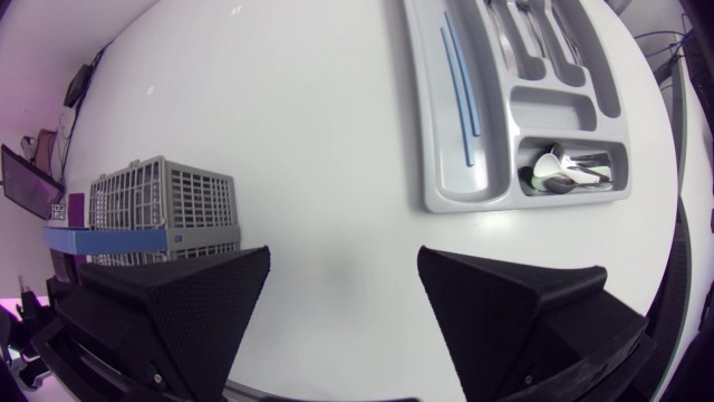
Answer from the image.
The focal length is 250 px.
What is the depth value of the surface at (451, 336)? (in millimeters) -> The depth is 74 millimeters.
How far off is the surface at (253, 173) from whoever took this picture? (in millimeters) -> Looks like 292 millimeters.
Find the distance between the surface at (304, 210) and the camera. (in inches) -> 10.7 inches or so.
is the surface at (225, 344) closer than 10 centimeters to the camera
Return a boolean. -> true
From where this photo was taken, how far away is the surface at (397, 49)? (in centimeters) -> About 26.7 centimeters from the camera.
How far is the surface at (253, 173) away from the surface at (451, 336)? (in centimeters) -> ~27.3 centimeters
